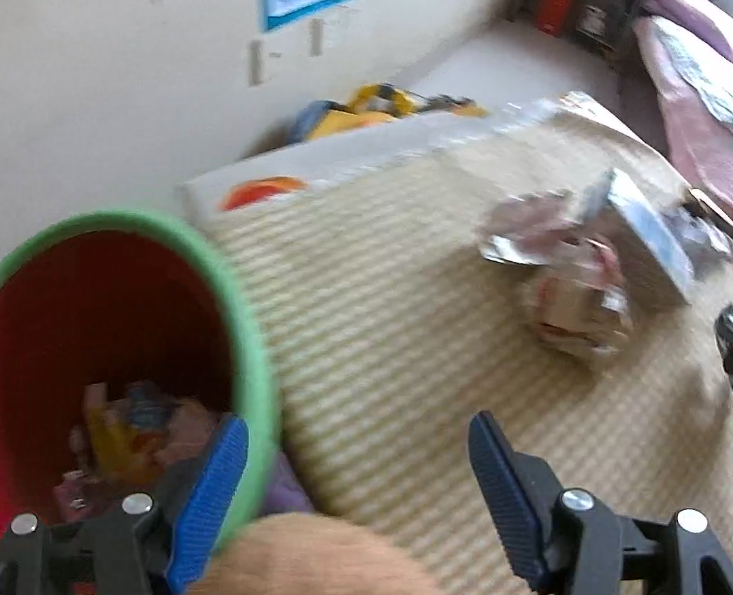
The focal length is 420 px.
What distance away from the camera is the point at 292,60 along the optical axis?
67.7 cm

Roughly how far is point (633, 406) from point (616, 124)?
39.5 cm

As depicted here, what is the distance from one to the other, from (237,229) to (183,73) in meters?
0.38

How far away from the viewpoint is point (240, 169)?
0.31 metres

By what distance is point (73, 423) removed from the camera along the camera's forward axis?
0.31m

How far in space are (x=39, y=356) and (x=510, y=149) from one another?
17.88 inches

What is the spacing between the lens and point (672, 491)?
0.21 m

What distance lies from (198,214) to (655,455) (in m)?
0.36

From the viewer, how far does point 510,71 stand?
1455mm

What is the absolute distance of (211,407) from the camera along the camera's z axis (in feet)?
0.99

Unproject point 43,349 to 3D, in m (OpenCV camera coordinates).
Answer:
(-0.261, 0.039, 0.263)

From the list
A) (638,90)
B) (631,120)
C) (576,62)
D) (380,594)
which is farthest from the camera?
(576,62)

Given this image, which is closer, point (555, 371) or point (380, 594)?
point (380, 594)

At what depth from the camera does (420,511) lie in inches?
7.58

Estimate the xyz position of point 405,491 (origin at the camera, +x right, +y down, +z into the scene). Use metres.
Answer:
(0.020, 0.099, 0.197)

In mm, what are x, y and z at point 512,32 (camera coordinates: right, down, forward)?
(747, -1360, 1739)

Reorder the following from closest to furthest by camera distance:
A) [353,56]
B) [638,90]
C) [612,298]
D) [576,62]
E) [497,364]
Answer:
[612,298]
[497,364]
[353,56]
[638,90]
[576,62]

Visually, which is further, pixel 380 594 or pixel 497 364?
pixel 497 364

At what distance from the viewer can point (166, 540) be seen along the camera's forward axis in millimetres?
65

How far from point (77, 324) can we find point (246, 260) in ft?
0.54

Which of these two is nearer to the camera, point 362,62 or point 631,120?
point 362,62

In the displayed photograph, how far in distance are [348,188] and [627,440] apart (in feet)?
0.87

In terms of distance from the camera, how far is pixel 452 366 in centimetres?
23.9
